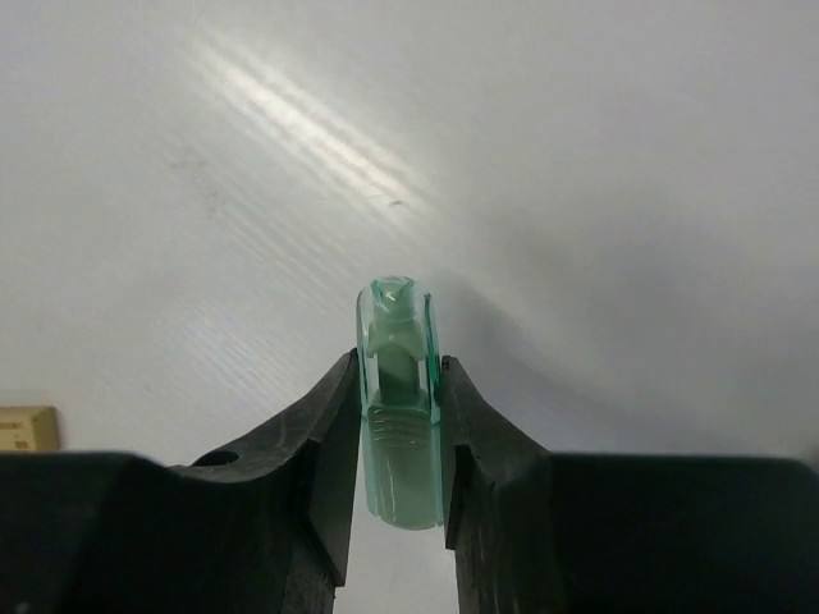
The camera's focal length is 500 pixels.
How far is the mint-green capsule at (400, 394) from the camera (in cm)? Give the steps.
True span ≈ 7.1 cm
Edges: (395, 276), (406, 527)
Span in pixels = √((406 − 395)² + (527 − 276)²) = 251 px
Distance from the camera = focal length × true span / span in pixels = 500 × 7.1 / 251 = 14.1 cm
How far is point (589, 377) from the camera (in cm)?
19.2
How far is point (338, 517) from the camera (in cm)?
10.2
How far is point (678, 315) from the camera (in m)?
0.185
